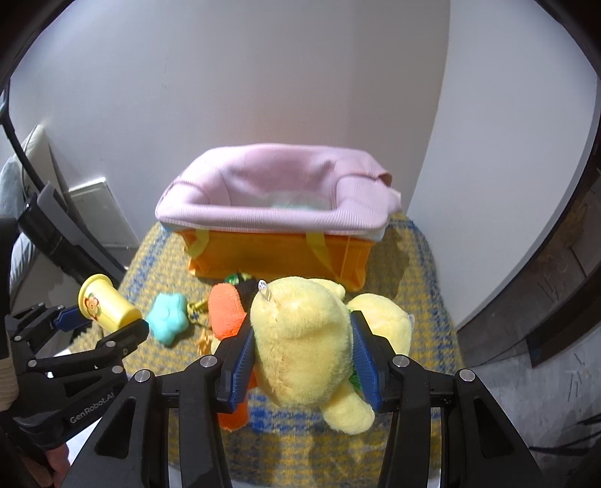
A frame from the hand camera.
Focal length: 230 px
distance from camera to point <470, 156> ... 26.9 cm
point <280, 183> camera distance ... 39.5 cm
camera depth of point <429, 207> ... 43.4 cm
